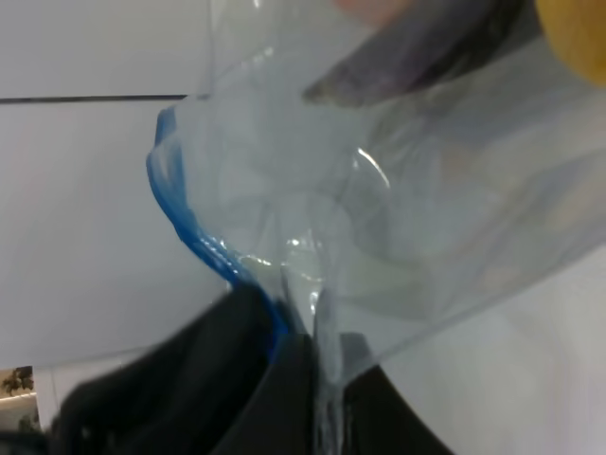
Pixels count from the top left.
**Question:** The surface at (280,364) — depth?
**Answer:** Maybe 100 millimeters.

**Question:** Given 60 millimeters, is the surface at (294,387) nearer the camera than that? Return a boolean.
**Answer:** false

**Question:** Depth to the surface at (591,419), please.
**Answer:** Approximately 250 millimeters.

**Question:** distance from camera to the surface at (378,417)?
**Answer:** The surface at (378,417) sits about 86 millimeters away.

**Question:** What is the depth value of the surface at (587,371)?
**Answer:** The depth is 250 millimeters.

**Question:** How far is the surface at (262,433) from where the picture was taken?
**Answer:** 80 millimeters from the camera.

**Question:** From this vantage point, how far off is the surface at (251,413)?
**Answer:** It's roughly 86 millimeters from the lens.

